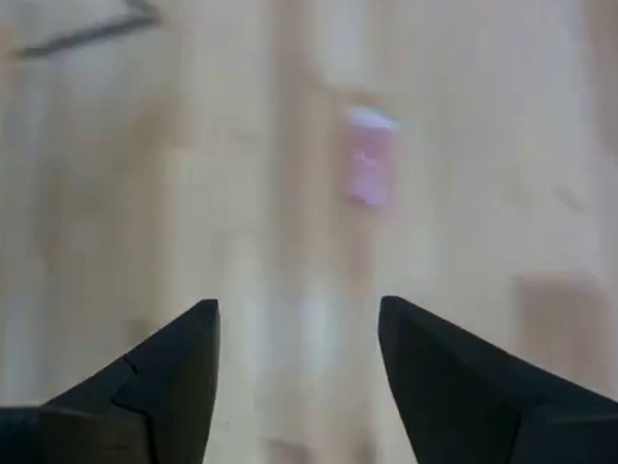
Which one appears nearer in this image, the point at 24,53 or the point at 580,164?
the point at 580,164

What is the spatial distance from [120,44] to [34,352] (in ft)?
0.99

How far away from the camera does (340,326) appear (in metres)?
0.33

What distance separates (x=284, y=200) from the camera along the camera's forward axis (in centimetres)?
35.4

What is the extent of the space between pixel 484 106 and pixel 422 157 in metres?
0.05

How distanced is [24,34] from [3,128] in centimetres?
10.5

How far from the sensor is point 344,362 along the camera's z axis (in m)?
0.32

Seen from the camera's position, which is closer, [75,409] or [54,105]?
[75,409]

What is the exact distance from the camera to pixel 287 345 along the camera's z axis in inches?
13.23

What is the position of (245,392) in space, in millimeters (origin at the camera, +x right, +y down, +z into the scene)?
(-48, 121, 339)

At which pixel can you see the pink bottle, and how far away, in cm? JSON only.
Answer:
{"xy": [368, 159], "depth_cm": 34.1}

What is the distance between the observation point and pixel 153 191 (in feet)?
1.27

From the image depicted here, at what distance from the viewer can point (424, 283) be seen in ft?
1.04

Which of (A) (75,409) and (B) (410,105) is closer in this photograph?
(A) (75,409)

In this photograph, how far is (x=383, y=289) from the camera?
0.33m

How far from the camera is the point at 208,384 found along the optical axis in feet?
0.29

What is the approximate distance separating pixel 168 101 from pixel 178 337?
1.181 feet

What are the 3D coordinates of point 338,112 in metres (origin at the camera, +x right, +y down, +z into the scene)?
(0.021, -0.090, 0.353)
